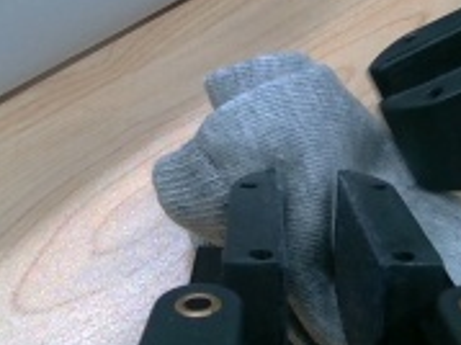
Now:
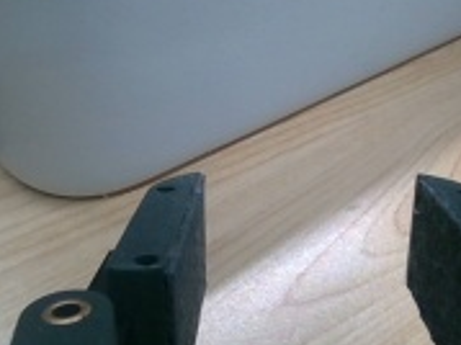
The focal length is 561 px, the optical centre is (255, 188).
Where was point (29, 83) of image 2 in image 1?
out of view
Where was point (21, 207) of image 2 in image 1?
out of view
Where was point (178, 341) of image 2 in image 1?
on the gripper
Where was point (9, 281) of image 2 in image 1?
out of view
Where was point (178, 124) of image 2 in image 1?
out of view
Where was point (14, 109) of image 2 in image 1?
out of view
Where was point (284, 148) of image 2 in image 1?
out of view
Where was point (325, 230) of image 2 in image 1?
out of view
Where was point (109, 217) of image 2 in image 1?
out of view
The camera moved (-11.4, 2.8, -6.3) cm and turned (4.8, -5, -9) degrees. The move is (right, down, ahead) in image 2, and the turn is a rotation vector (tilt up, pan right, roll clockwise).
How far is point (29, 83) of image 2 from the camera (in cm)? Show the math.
Match in image 1: out of view, so can't triangulate
Depth ≈ 12.8 cm
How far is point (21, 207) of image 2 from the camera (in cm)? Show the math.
Match in image 1: out of view, so can't triangulate
Depth ≈ 16.1 cm
